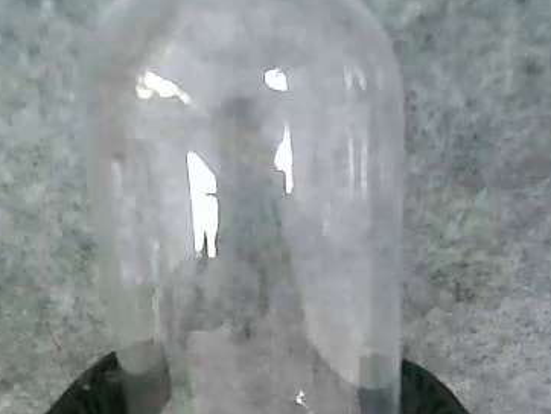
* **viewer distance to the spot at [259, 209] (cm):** 10.7
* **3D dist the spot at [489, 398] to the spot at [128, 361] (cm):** 6.9
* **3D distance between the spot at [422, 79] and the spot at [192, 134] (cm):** 3.8
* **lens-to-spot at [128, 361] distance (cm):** 11.7
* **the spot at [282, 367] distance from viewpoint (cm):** 11.5
